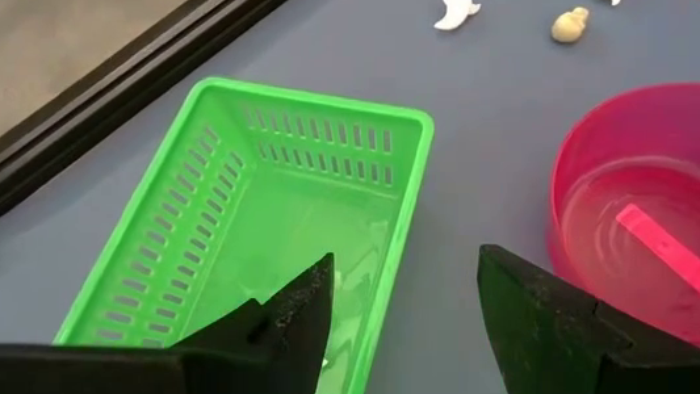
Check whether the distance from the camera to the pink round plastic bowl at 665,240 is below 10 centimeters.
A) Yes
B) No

B

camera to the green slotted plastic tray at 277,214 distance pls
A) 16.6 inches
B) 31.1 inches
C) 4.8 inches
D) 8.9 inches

D

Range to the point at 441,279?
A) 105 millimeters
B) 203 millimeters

B

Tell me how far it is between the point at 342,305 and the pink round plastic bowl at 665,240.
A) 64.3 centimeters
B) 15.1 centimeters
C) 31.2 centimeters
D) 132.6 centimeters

B

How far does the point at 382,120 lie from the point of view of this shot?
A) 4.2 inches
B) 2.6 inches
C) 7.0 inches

C

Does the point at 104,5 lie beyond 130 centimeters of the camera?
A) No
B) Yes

B

